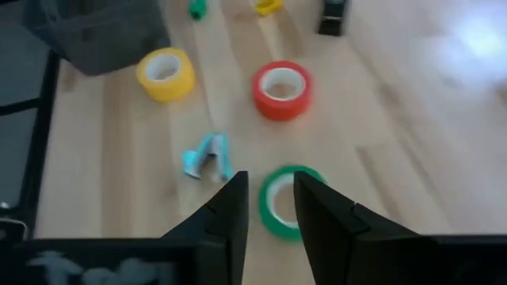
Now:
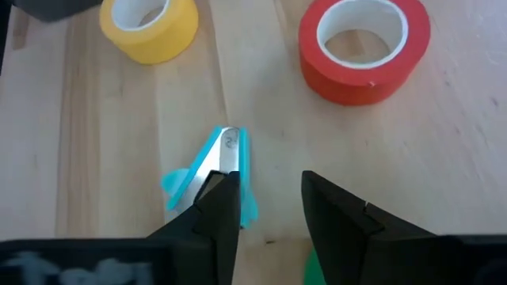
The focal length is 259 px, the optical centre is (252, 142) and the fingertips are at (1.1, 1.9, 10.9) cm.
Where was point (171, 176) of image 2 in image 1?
[186, 155]
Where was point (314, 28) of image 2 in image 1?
[259, 82]
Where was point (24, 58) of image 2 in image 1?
[72, 98]
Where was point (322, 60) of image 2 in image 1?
[264, 97]
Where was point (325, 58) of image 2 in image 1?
[265, 96]
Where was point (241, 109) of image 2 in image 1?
[222, 124]
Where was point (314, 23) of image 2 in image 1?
[259, 80]
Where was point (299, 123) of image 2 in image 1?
[254, 130]
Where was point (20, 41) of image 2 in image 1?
[69, 87]
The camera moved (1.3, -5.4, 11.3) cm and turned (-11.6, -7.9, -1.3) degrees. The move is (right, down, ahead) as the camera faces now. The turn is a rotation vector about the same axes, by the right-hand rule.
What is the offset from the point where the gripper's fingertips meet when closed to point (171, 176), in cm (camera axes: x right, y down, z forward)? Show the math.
In image 1: (186, 155)
Lens distortion: small
With the camera's turn undone = (186, 155) rotated by (11.6, 7.9, 1.3) degrees = (223, 101)
Shift in y = 101 - 176 = -75 px
Pixels from centre = 101 - 142 = -41 px
Depth = (focal length × move down - pixels from centre × move ahead) / shift = (259 × (-5.4) - (-41) × 11.3) / (-75) = (-1398.6 - (-463.3)) / (-75) = -935.3 / (-75) = 12.5 cm
Right of the camera = (x - centre x) × depth / focal length = (171 - 252) × 12.5 / 259 = -3.9 cm
Down from the camera = (y - centre y) × depth / focal length = (176 - 142) × 12.5 / 259 = 1.6 cm
Offset = (right, down, depth) - fingertips = (-3.9, 1.6, 12.5) - (1.1, 1.9, 10.9) = (-5.0, -0.3, 1.6) cm
Between the fingers? no
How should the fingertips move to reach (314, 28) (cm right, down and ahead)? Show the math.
In image 1: (259, 82)
Lens distortion: small, but the shift is too small to rely on once the turn is undone
Depth by eye ≈ 13.3 cm
Right of the camera = (x - centre x) × depth / focal length = (314 - 252) × 13.3 / 259 = 3.2 cm
Down from the camera = (y - centre y) × depth / focal length = (28 - 142) × 13.3 / 259 = -5.9 cm
Offset = (right, down, depth) - fingertips = (3.2, -5.9, 13.3) - (1.1, 1.9, 10.9) = (2.1, -7.8, 2.4) cm
Between the fingers? no
